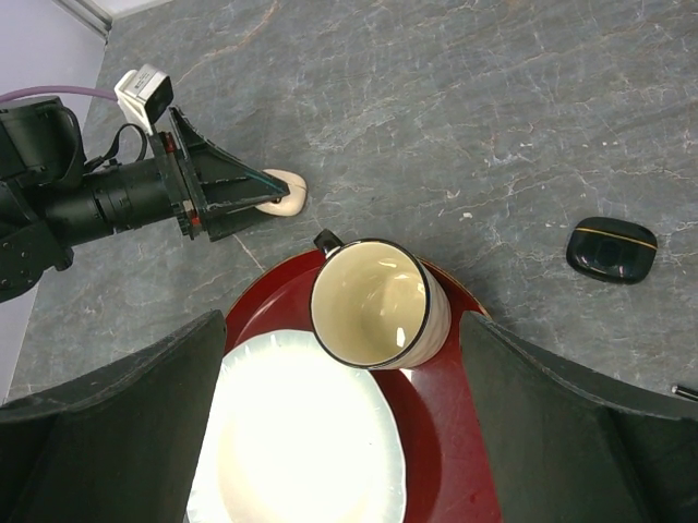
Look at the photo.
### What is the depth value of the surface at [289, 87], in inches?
19.3 in

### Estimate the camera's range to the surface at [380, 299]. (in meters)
0.366 m

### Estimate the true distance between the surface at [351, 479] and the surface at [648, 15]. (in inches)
17.3 in

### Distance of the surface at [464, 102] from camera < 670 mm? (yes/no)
yes

